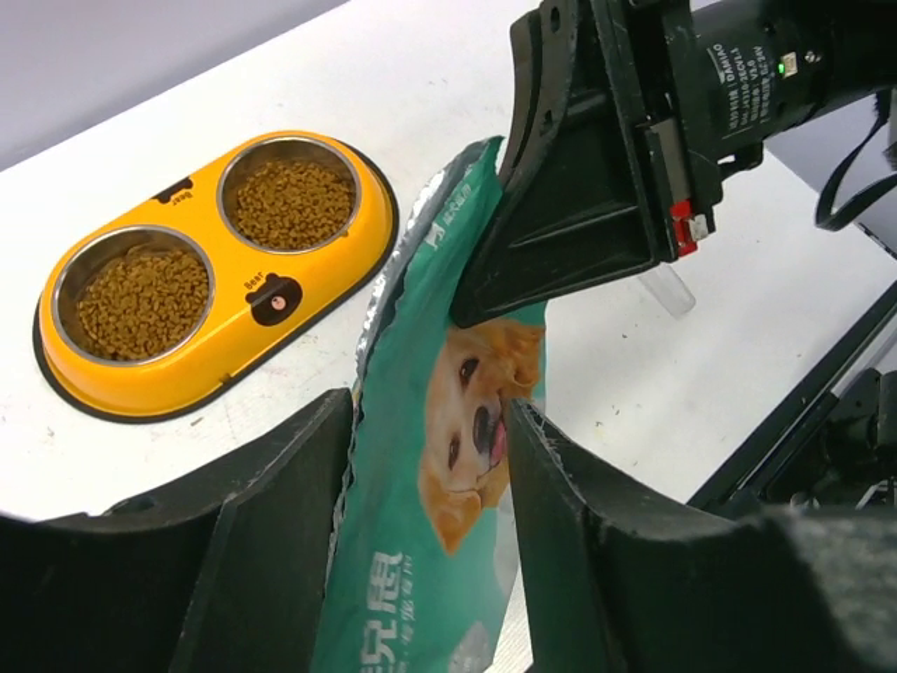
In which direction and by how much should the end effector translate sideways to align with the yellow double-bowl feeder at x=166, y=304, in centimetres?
Left by 25.2 centimetres.
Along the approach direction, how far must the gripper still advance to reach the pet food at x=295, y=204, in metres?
Approx. 0.360 metres.
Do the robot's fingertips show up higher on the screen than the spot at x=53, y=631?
Yes.
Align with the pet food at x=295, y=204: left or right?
Left.
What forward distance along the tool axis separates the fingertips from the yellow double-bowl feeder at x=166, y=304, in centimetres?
Approx. 25.5 centimetres.
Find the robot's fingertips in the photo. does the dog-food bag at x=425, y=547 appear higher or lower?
Lower.
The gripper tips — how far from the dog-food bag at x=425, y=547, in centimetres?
Approx. 9.1 centimetres.
